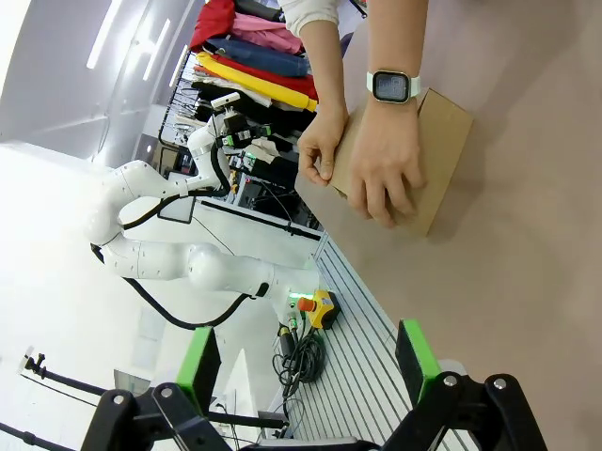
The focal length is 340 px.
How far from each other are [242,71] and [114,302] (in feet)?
4.725

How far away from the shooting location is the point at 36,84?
1821mm

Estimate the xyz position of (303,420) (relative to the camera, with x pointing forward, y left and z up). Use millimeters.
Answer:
(879, -7, -541)

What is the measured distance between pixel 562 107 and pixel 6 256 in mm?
2239

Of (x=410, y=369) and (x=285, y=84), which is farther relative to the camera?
(x=285, y=84)

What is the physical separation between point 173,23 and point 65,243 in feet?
15.908

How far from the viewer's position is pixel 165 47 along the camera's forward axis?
16.084 ft

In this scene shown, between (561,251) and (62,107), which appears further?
(62,107)

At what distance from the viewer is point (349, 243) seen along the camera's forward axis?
2.157 feet

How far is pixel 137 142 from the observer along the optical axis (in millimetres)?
5710

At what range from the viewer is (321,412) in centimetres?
80.7

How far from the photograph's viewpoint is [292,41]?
1881 millimetres

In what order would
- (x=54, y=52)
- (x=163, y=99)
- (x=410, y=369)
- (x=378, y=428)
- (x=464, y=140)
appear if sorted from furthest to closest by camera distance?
(x=163, y=99) → (x=54, y=52) → (x=378, y=428) → (x=464, y=140) → (x=410, y=369)

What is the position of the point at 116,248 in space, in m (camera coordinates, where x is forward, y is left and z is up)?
(0.787, 0.473, -0.042)

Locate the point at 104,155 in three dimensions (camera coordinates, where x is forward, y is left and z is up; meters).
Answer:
(4.075, 2.690, 1.054)

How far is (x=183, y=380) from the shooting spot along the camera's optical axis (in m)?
0.102

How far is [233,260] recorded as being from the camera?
0.913 metres

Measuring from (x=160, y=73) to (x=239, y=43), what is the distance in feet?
14.906

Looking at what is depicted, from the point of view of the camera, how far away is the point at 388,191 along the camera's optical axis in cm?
41.5

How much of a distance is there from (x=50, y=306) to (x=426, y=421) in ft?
6.587

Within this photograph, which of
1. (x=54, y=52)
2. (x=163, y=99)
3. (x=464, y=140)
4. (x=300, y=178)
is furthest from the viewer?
(x=163, y=99)

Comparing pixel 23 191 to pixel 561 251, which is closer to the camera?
pixel 561 251

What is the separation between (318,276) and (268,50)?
1.458 meters
